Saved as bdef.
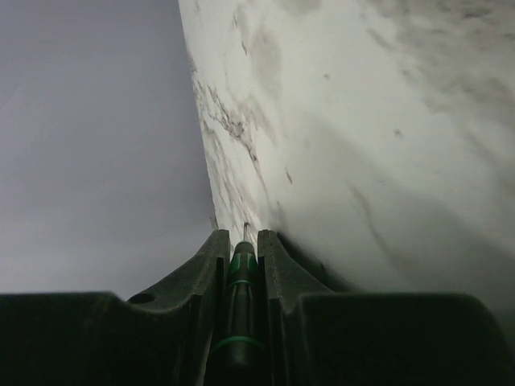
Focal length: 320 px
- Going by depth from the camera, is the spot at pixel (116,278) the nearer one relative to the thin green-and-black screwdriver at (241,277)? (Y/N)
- N
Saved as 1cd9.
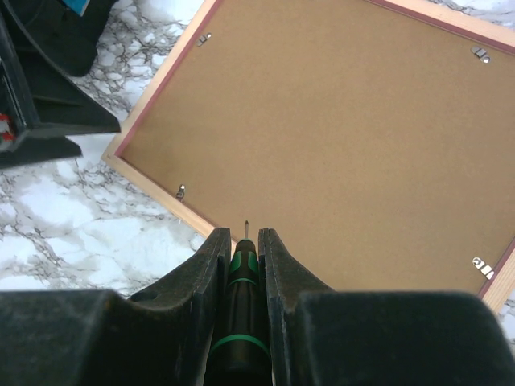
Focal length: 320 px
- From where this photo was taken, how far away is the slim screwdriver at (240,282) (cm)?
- 10.9 cm
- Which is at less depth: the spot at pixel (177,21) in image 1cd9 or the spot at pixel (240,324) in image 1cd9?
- the spot at pixel (240,324) in image 1cd9
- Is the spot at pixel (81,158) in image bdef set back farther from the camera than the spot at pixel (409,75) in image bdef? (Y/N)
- Y
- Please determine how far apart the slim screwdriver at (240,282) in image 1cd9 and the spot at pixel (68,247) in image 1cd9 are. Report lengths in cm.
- 38.8 cm
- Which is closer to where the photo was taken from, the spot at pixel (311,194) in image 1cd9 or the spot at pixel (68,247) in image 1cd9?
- the spot at pixel (311,194) in image 1cd9
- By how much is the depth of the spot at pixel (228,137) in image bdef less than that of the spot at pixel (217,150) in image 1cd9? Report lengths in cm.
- 17.2 cm
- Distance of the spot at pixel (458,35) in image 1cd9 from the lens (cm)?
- 33.0 cm
